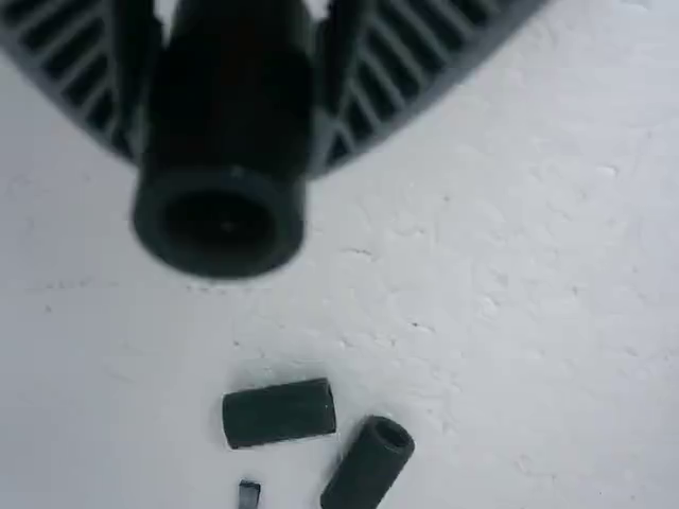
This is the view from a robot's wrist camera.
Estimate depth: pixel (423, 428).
24.5 cm
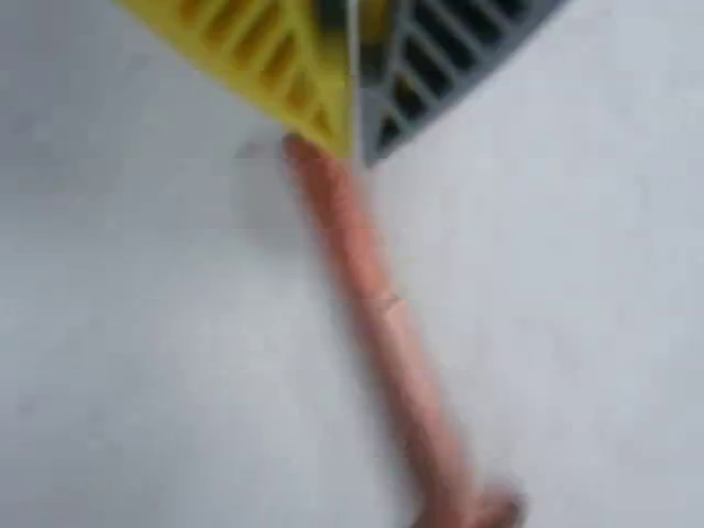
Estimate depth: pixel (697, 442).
15.6 cm
